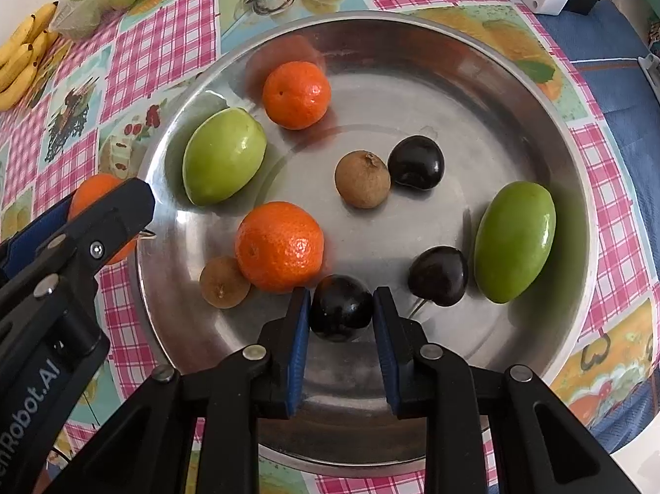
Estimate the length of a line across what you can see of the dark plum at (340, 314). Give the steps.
Real size ≈ 2.6 cm
Edge pixels: (334, 341), (349, 276)
Apparent size = √((349 - 334)² + (341 - 276)²) = 67 px
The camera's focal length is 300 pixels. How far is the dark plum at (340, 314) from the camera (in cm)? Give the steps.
Distance = focal length · real size / apparent size = 300 · 2.6 / 67 = 11.6 cm
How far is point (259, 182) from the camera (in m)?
0.160
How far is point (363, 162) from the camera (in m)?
0.131
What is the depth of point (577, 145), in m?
0.143
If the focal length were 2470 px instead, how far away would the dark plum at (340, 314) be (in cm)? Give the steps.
Distance = focal length · real size / apparent size = 2470 · 2.6 / 67 = 95.9 cm
